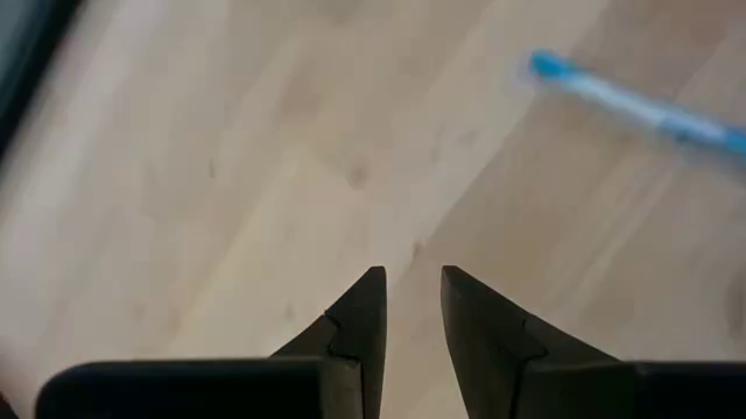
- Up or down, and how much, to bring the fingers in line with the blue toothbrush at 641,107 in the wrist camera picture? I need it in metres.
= up by 0.043
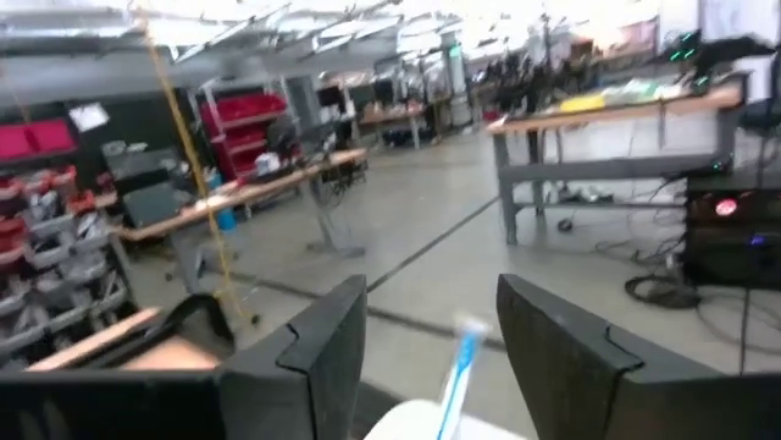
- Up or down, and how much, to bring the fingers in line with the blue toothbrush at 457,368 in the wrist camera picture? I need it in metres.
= down by 0.138
